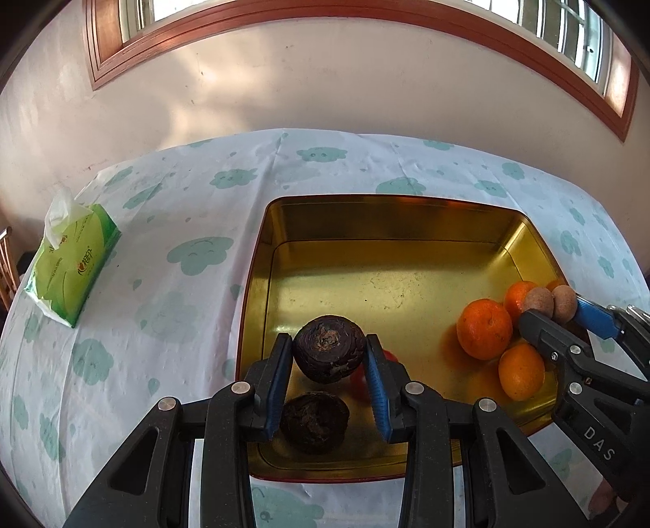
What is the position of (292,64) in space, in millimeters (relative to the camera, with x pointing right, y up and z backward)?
(-67, 408, -356)

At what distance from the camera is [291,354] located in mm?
114

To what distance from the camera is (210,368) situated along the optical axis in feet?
0.489

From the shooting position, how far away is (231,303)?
0.180 metres

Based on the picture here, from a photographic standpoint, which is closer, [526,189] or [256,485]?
[256,485]

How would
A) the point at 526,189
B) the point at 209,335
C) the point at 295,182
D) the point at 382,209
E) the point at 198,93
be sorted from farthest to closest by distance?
the point at 198,93
the point at 526,189
the point at 295,182
the point at 382,209
the point at 209,335

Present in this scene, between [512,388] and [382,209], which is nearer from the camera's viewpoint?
[512,388]

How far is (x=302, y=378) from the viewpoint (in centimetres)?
14.8

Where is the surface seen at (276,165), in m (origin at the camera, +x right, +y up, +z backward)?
(-0.064, 0.140, -0.296)

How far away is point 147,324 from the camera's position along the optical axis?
16.5cm

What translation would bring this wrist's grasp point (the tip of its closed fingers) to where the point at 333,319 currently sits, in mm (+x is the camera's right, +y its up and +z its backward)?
(3, 14, 12)

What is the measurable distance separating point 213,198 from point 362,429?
26.9 cm

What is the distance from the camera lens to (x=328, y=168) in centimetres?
29.3

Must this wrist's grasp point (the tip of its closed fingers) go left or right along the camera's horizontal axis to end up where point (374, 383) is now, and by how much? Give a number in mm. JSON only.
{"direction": "right", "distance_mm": 19}

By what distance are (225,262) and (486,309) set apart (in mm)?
205

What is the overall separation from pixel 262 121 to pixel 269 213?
1.380 ft

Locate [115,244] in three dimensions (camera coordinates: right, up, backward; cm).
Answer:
(-25.3, 3.6, -22.0)

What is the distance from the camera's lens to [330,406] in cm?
11.8

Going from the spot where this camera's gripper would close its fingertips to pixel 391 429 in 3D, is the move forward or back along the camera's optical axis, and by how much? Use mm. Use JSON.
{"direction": "back", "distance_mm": 67}

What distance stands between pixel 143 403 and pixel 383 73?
587 millimetres

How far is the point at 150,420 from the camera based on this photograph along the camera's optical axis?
0.176ft

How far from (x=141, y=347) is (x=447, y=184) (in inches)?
14.73

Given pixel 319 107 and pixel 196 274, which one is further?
pixel 319 107

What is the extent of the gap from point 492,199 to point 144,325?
0.412 meters

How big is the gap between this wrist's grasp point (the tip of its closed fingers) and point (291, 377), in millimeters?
41

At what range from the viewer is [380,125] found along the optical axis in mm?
449

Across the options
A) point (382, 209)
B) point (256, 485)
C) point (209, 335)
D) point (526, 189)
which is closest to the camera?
point (256, 485)
